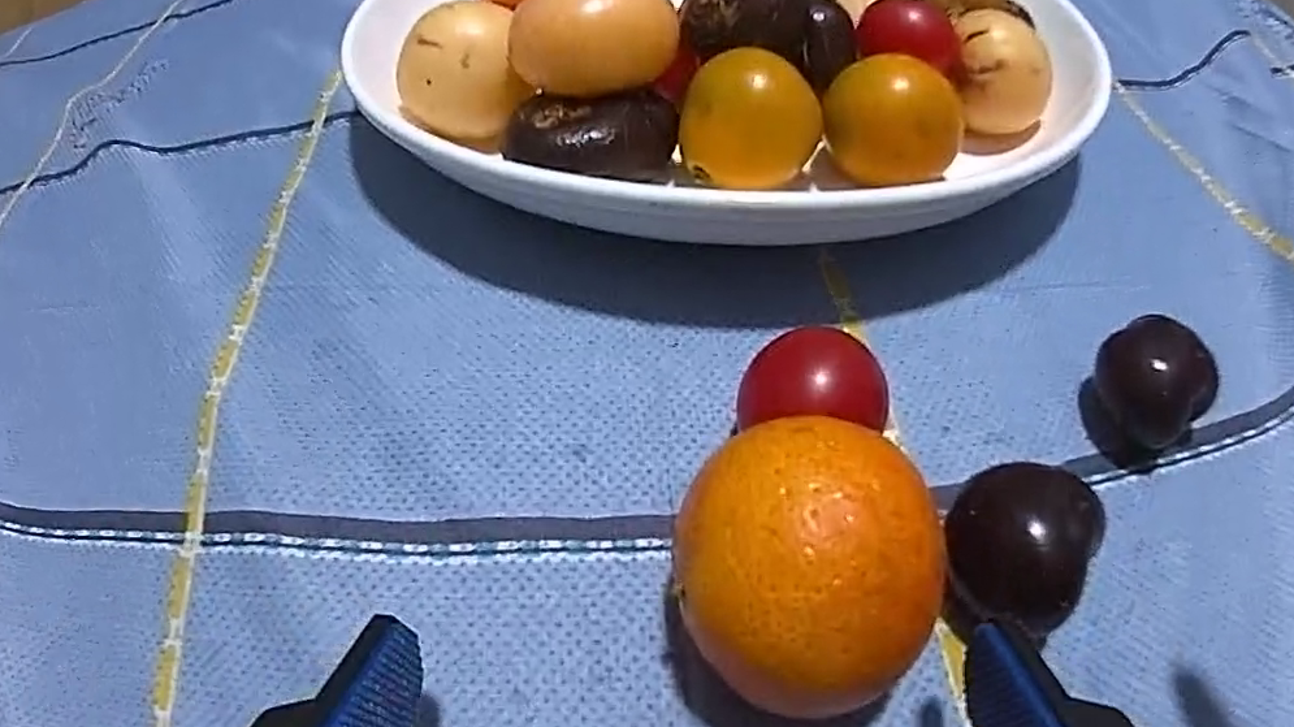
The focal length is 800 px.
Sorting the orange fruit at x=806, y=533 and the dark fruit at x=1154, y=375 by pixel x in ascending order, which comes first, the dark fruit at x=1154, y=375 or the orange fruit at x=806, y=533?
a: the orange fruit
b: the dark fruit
a
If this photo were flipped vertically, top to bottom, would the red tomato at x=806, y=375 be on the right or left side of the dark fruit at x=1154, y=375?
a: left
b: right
a
